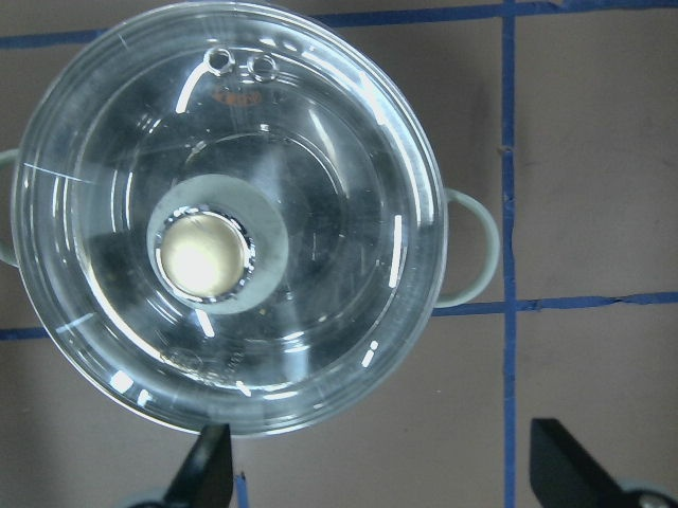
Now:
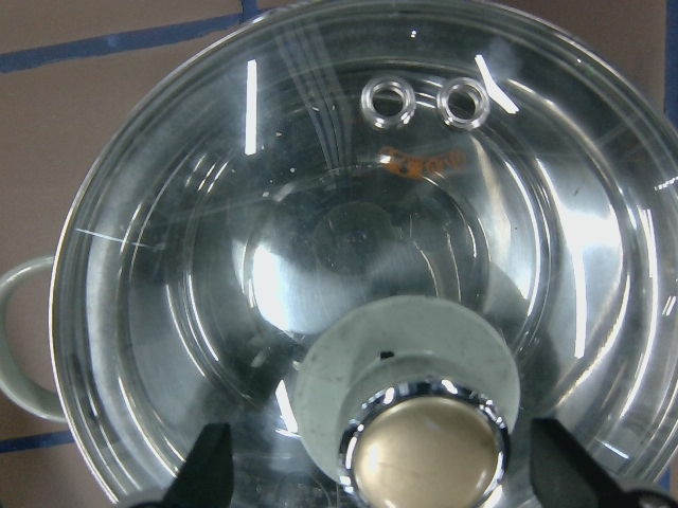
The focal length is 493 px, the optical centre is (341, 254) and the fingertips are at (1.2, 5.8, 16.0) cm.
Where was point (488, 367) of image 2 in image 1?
[267, 225]
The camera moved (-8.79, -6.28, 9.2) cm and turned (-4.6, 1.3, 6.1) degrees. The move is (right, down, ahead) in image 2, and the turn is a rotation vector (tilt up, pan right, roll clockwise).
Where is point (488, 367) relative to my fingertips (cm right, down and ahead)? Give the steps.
Same point in image 1: (267, 225)
Lens distortion: small
With the camera's turn undone = (267, 225) rotated by (4.6, -1.3, -6.1) degrees = (250, 194)
Disparity in x = 250 − 488 = -238 px
Pixels from centre = 250 − 341 = -91 px
Depth = (focal length × move right − pixels from centre × move ahead) ÷ disparity = (493 × (-8.79) − (-91) × 9.2) ÷ (-238) = (-4333.47 − (-837.2)) ÷ (-238) = -3496.27 ÷ (-238) = 14.7 cm
Right of the camera = (x − centre x) × depth ÷ focal length = (488 − 341) × 14.7 ÷ 493 = 4.4 cm
Down from the camera = (y − centre y) × depth ÷ focal length = (367 − 254) × 14.7 ÷ 493 = 3.4 cm
Offset = (right, down, depth) − fingertips = (4.4, 3.4, 14.7) − (1.2, 5.8, 16.0) = (3.2, -2.4, -1.3) cm
Between the fingers? no
